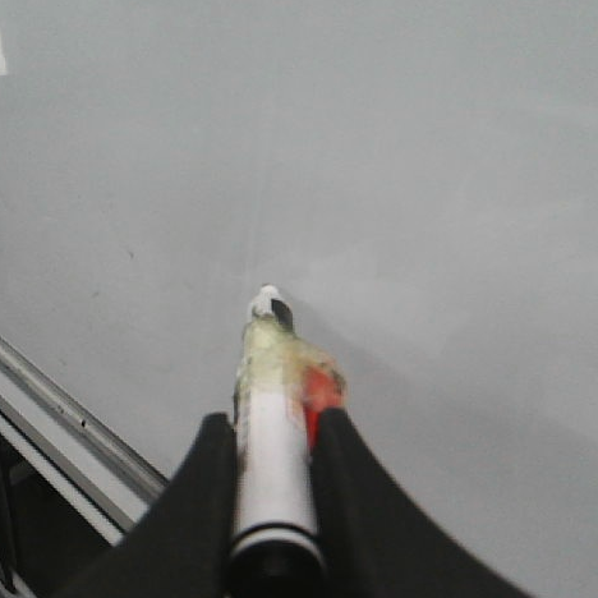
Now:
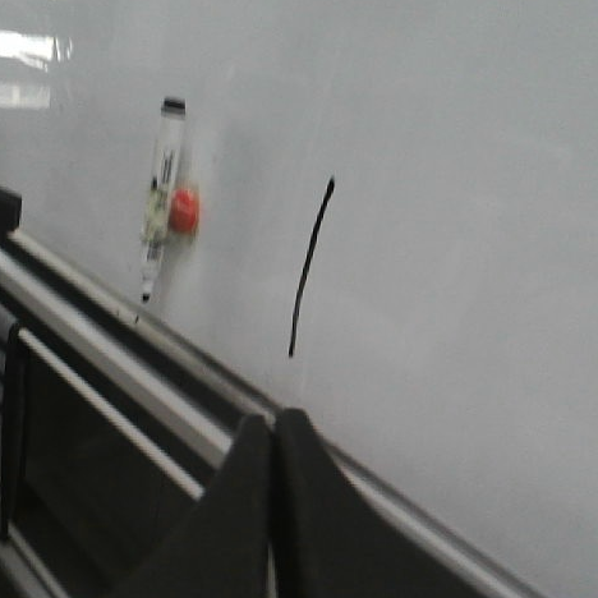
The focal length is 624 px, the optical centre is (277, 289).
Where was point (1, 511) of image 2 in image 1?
[2, 564]
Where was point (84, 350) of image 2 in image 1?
[38, 440]
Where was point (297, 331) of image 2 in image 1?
hidden
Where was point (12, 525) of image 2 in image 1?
[16, 577]
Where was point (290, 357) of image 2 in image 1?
hidden
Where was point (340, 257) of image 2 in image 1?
hidden
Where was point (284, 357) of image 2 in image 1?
hidden
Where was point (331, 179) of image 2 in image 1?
hidden
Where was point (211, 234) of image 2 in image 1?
[145, 346]
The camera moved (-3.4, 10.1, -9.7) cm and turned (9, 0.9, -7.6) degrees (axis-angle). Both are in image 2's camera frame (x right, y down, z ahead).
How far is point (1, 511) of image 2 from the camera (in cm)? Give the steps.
Match in image 1: (2, 564)
Lens distortion: small
Without the rotation = (2, 564) rotated by (-9, -0.9, 7.6) degrees = (-77, 648)
Shift in y = 648 - 511 = 137 px
Pixels from centre = 648 - 289 = 359 px
Depth = (focal length × move down - pixels from centre × move ahead) / shift = (624 × 10.1 - 359 × (-9.7)) / 137 = (6302.4 - (-3482.3)) / 137 = 9784.7 / 137 = 71.4 cm
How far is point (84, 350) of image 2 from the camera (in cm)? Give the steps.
Match in image 1: (38, 440)
Lens distortion: small
Without the rotation = (38, 440) rotated by (-9, -0.9, 7.6) degrees = (-11, 513)
Shift in y = 513 - 350 = 163 px
Pixels from centre = 513 - 289 = 224 px
Depth = (focal length × move down - pixels from centre × move ahead) / shift = (624 × 10.1 - 224 × (-9.7)) / 163 = (6302.4 - (-2172.8)) / 163 = 8475.2 / 163 = 52.0 cm
